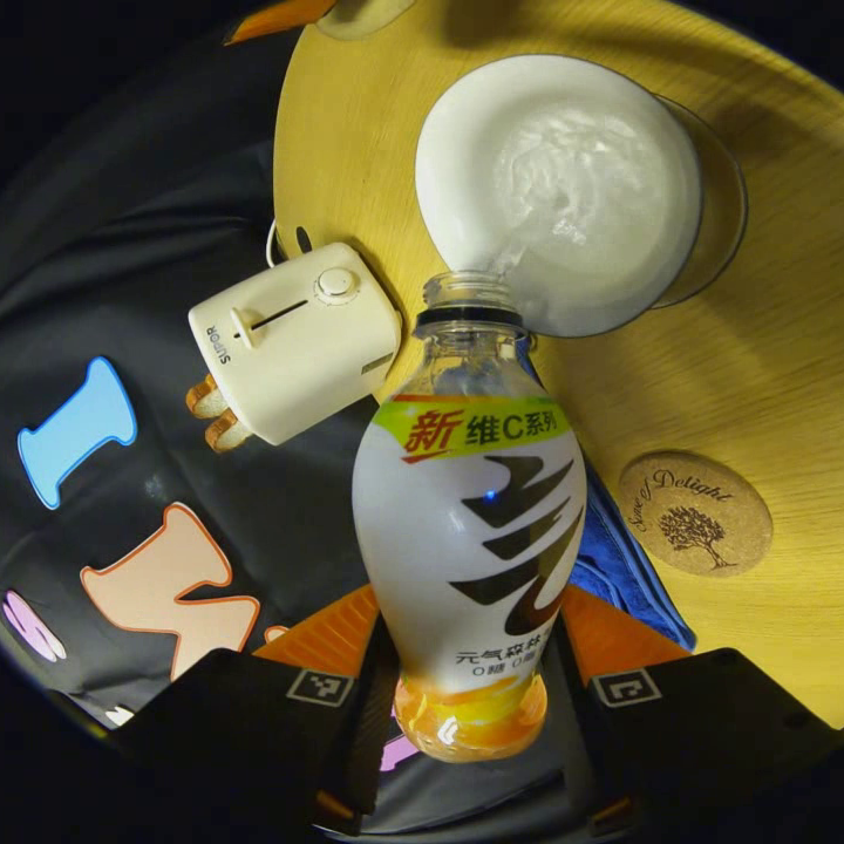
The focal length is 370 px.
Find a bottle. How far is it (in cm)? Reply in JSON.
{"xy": [470, 488], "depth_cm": 7.3}
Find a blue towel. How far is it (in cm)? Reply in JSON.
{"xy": [617, 578], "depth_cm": 23.4}
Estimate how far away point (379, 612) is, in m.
0.105
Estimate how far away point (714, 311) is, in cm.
10.1
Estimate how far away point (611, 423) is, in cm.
17.0
